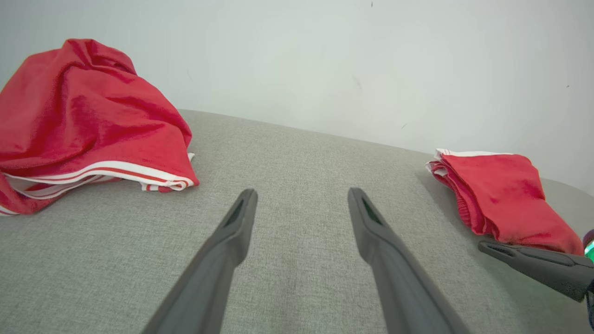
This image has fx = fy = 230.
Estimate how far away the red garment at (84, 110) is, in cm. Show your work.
Real span ~ 14.7 cm
Opposite edges: (74, 39), (96, 182)
Apparent span = sqrt((96 - 74)**2 + (182 - 39)**2) = 145 px
Distance = focal length * real span / apparent span = 230 * 14.7 / 145 = 23.3 cm
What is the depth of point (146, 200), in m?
0.23
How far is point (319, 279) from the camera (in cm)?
18.6
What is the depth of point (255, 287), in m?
0.17
